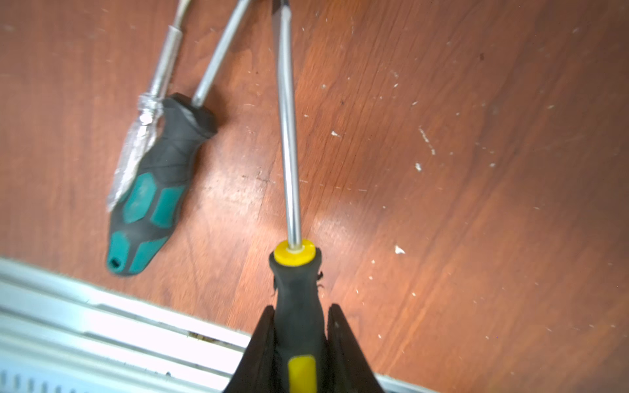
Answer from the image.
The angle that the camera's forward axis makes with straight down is 18°.
